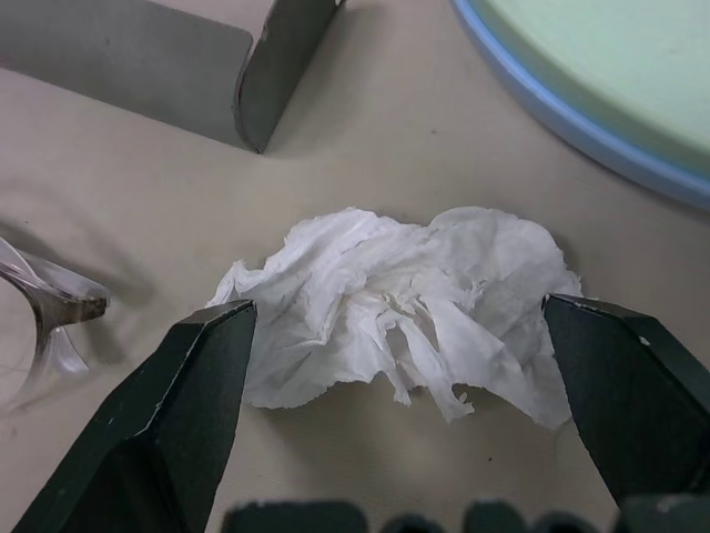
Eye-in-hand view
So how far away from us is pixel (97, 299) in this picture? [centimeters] about 10.7 cm
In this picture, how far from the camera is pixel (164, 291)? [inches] about 4.5 in
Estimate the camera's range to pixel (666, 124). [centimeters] about 10.1 cm
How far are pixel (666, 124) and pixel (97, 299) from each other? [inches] about 5.6 in
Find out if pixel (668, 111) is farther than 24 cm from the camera nope
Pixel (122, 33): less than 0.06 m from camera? nope
